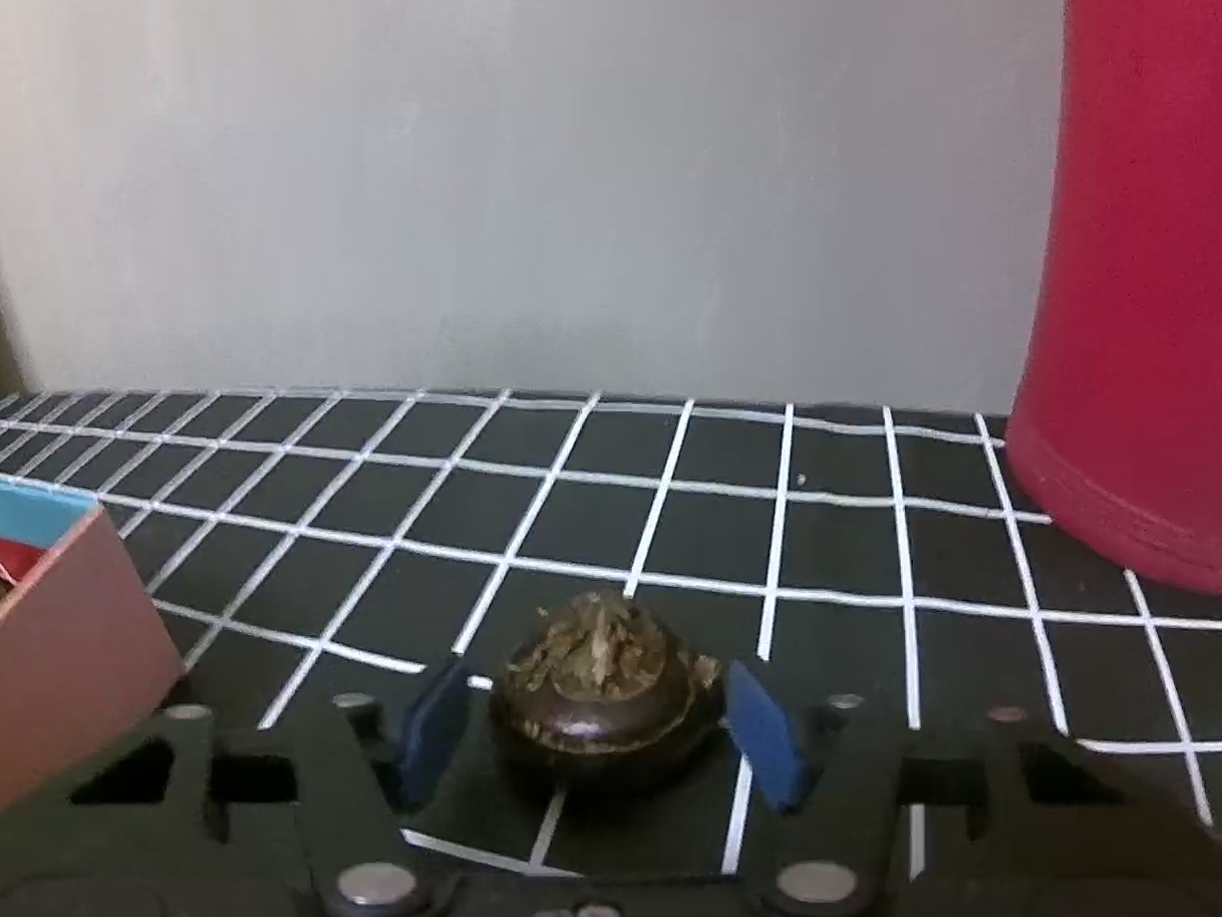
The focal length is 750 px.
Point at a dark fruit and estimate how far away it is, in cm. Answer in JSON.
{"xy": [602, 700], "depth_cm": 14.1}
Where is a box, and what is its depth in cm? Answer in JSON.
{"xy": [72, 660], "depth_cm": 13.8}
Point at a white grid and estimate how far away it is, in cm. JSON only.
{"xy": [685, 411], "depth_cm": 28.3}
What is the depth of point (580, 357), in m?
0.325
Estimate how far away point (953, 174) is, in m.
0.244
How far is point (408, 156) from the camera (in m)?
0.293
